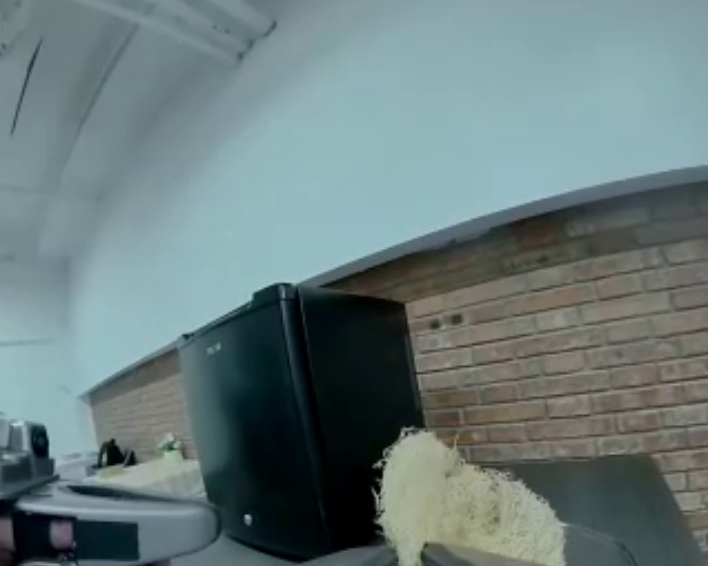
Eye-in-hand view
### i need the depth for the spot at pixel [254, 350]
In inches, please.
Estimated at 22.2 inches.

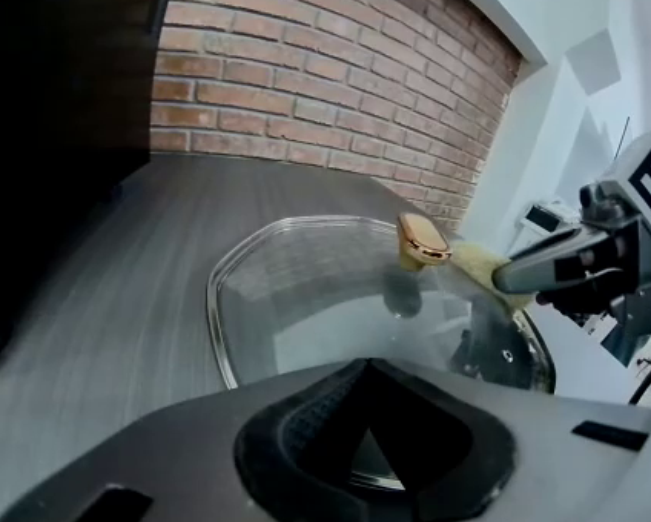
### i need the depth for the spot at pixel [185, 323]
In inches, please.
Estimated at 5.7 inches.

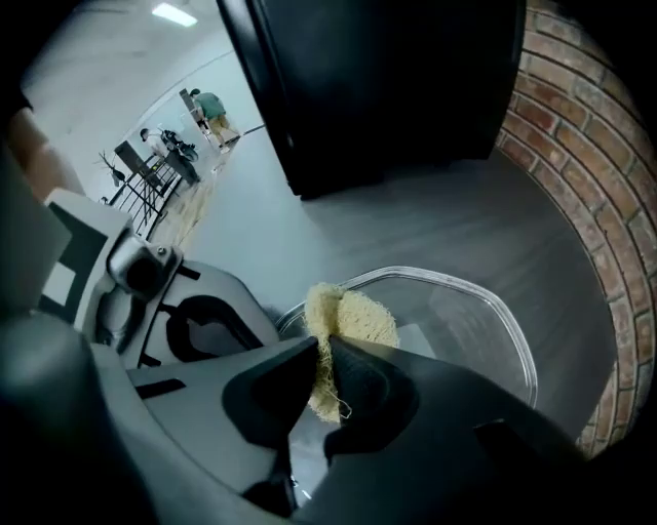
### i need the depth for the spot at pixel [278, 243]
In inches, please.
Estimated at 8.1 inches.

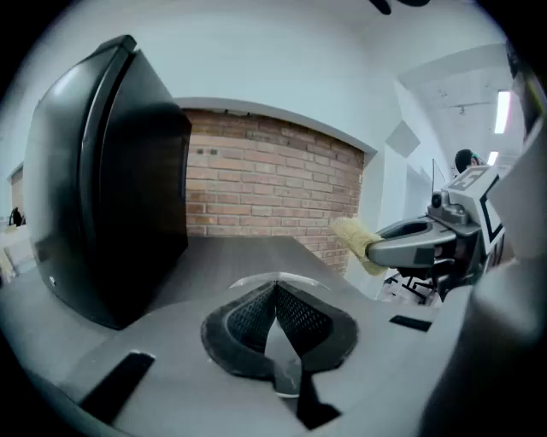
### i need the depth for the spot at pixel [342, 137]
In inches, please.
Estimated at 27.6 inches.

